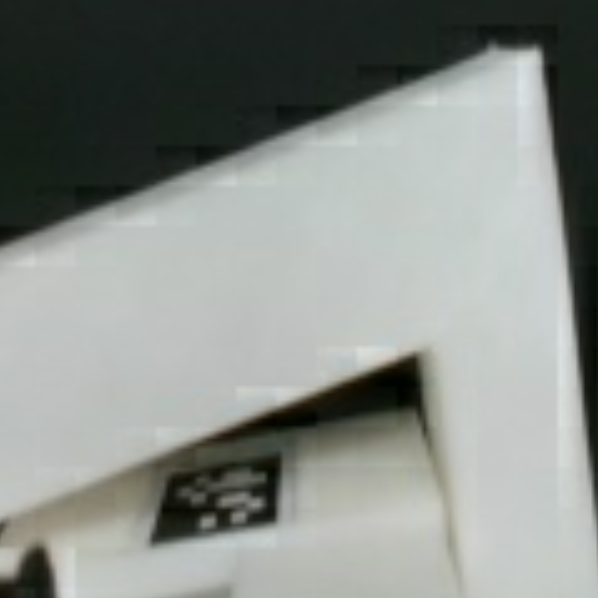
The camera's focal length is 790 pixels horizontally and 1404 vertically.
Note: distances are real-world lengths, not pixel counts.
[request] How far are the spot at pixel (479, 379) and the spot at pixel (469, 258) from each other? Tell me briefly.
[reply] About 0.4 inches, straight-line.
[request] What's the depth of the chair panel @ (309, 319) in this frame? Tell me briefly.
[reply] Depth: 4.6 inches.
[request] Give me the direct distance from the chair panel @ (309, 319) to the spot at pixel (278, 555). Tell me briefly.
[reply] Roughly 0.8 inches in a straight line.
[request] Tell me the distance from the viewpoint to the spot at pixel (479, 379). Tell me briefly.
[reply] That's 4.6 inches.
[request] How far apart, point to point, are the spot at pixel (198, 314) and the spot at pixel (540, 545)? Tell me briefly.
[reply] Roughly 2.1 inches.
